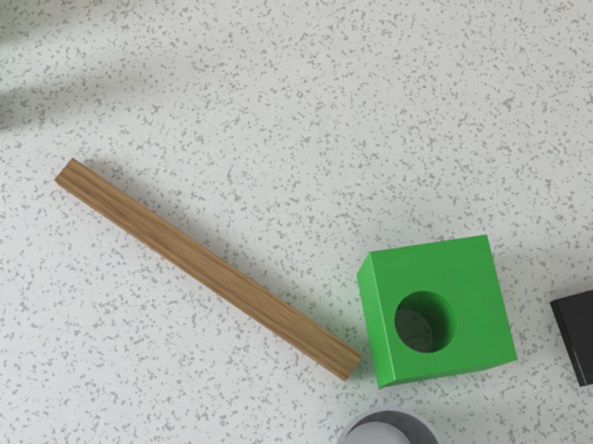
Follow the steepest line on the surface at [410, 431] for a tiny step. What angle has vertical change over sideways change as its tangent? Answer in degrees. 83 deg.
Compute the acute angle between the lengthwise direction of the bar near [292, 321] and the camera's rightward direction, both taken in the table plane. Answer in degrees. 34 deg.
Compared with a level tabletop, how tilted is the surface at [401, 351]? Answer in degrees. 0 deg.
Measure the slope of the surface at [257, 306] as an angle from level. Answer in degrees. 0 deg.
